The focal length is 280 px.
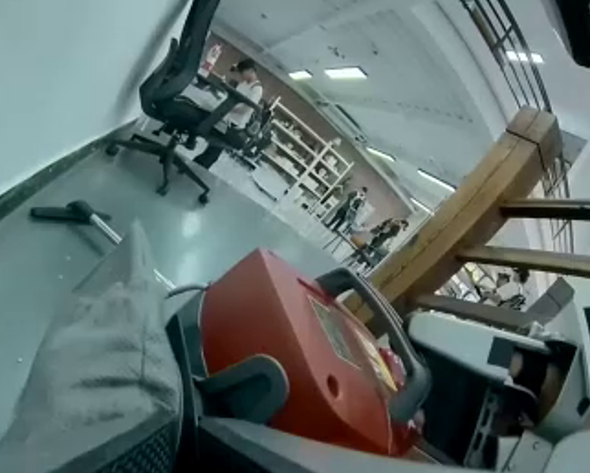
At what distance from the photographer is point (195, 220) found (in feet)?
4.495

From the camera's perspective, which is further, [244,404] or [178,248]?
[178,248]

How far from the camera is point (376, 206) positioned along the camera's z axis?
669.4 cm

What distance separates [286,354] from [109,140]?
1640mm

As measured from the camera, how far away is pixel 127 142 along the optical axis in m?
1.307

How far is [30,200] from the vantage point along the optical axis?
0.560 m

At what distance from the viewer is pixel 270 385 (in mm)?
117

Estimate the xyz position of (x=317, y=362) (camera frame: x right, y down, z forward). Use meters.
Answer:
(0.015, 0.066, 0.145)

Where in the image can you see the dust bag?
(103, 354)

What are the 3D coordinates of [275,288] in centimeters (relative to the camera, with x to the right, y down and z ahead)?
(-1.1, 3.2, 17.3)

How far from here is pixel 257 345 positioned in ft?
0.497

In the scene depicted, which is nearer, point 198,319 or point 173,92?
point 198,319

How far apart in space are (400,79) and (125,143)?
169.98 inches

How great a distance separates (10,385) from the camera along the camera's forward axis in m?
0.229

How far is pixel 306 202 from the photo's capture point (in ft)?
20.201

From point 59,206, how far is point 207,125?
32.76 inches

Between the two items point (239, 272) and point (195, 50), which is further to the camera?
point (195, 50)

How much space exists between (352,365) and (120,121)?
1.804m
